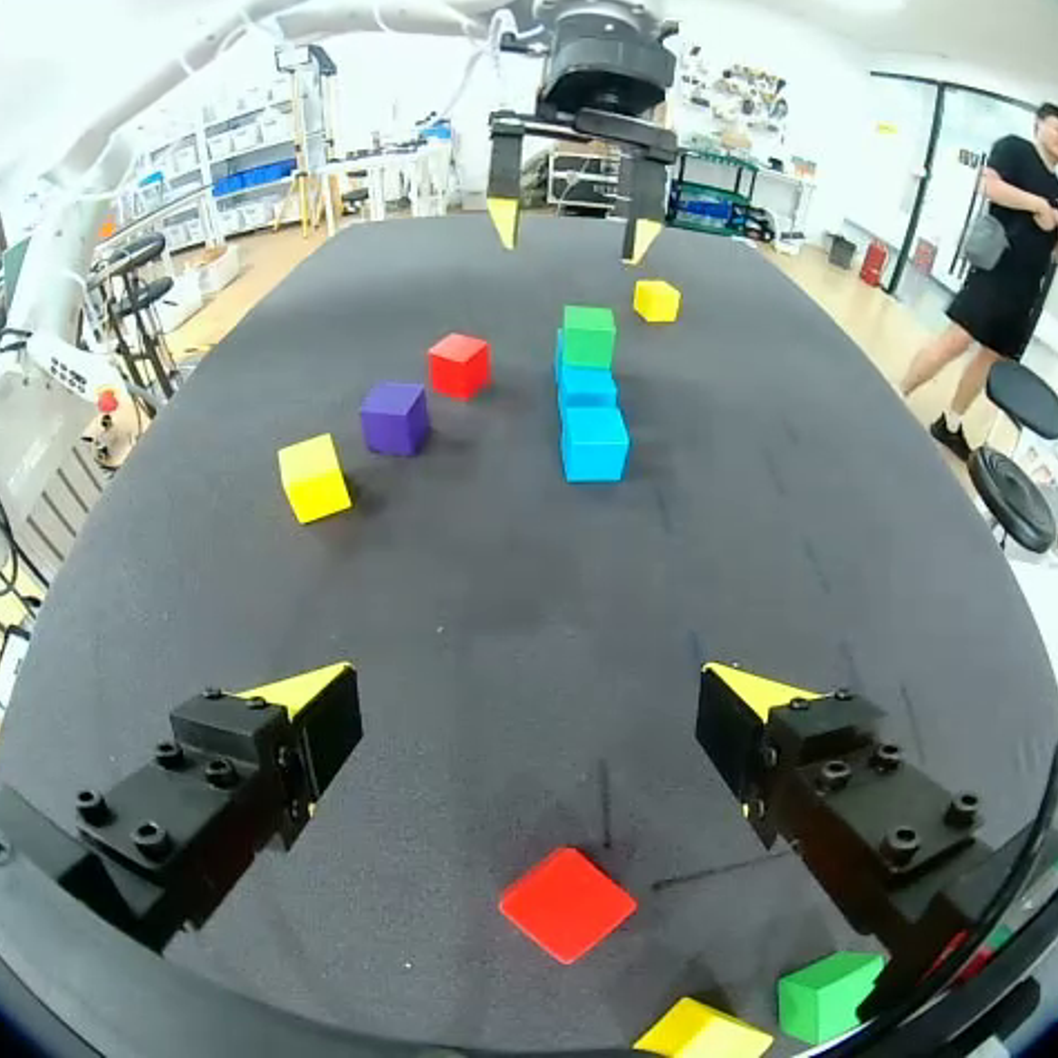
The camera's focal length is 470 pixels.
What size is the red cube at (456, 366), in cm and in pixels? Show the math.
True span ≈ 4.0 cm
Edge pixels: (429, 366), (489, 366)
Span in the image = 489 - 429 = 60 px
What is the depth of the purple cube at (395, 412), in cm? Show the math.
True span ≈ 4.1 cm
Edge pixels: (395, 382), (395, 454)
Span in the image = 454 - 382 = 72 px
Depth = focal length × true span / span in the image = 470 × 4.1 / 72 = 26.8 cm
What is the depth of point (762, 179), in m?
3.360
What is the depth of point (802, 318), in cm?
45.4
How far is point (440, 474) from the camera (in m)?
0.256
